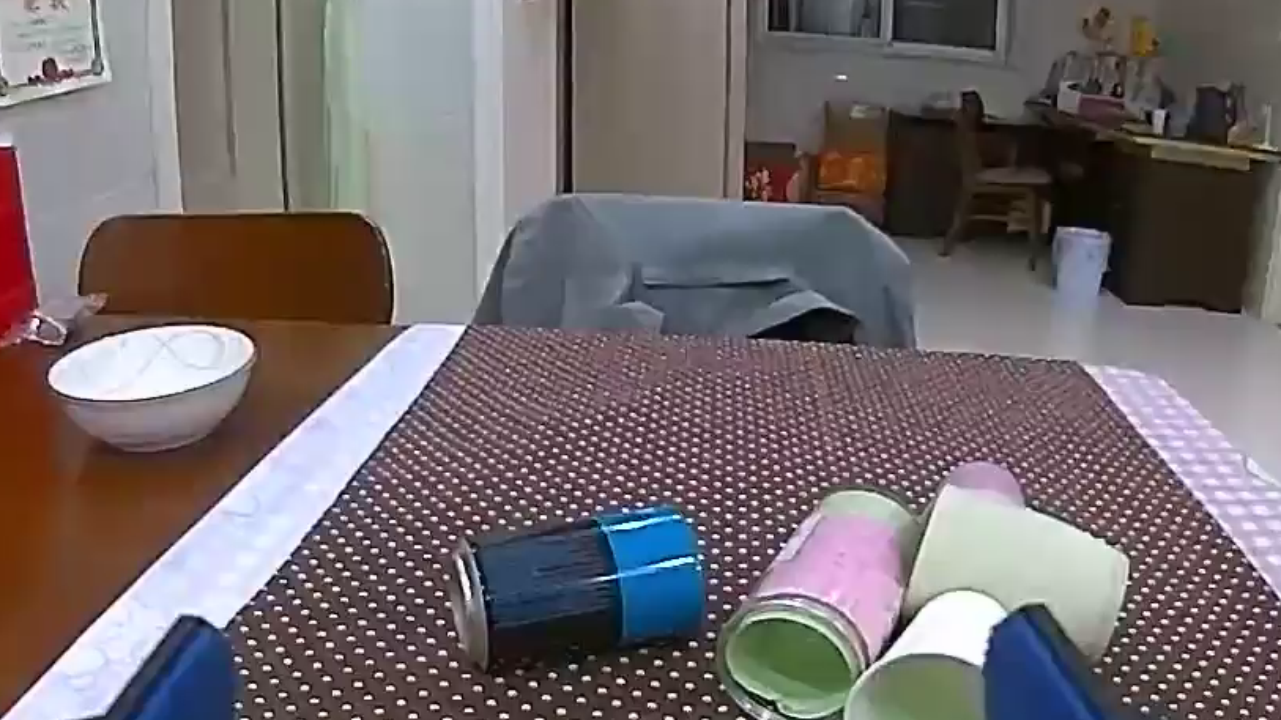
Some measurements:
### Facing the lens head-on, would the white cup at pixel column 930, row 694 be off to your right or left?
left

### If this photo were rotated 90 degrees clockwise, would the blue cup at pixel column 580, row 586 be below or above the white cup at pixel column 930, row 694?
above

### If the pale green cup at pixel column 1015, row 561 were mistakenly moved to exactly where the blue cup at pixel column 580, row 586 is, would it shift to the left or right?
left

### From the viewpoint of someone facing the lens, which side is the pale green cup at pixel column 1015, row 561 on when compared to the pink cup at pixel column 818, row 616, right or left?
left

